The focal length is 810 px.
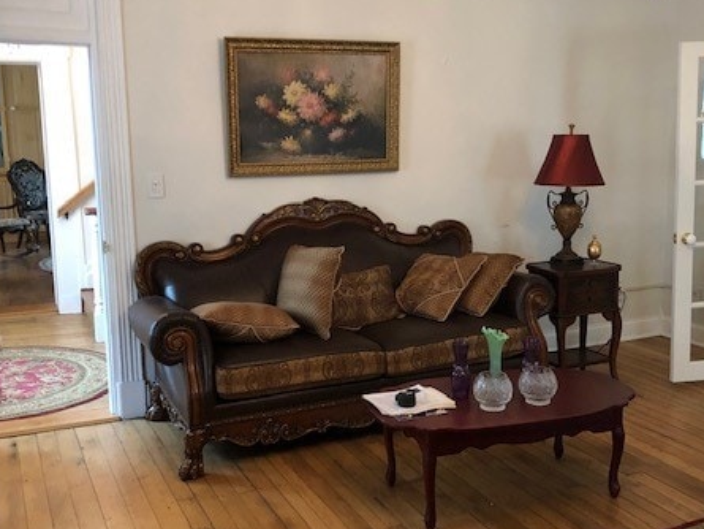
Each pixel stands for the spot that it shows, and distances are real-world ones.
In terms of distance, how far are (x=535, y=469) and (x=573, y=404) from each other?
1.68ft

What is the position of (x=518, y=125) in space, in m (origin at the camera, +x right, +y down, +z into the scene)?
(1.02, -0.85, 4.95)

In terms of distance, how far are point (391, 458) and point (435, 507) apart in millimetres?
297

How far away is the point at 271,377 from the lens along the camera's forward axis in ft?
11.6

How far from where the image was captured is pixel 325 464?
11.8 feet

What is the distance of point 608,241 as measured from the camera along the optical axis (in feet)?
17.4

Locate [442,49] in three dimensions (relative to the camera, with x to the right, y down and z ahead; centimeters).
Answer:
(53, -125, 468)

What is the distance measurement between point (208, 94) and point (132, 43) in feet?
1.44

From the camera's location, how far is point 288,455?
3.71m

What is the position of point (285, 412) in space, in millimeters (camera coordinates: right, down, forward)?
(-296, 661, 3603)

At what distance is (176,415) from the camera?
3.68m

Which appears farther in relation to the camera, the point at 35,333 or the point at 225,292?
the point at 35,333

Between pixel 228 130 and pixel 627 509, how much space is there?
8.63 feet

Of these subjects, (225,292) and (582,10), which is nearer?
(225,292)

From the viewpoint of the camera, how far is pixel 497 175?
494cm

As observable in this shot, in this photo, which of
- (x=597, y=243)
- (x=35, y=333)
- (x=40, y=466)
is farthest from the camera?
(x=35, y=333)

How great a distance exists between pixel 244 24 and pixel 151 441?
215cm

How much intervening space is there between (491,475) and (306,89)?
7.32ft

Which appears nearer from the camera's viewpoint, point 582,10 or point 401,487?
point 401,487

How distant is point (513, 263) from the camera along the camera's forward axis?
4274mm

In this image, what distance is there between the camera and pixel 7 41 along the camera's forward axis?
12.5ft

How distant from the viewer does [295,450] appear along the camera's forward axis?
3.76 meters

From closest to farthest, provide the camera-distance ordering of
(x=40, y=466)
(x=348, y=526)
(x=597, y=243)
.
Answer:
(x=348, y=526), (x=40, y=466), (x=597, y=243)
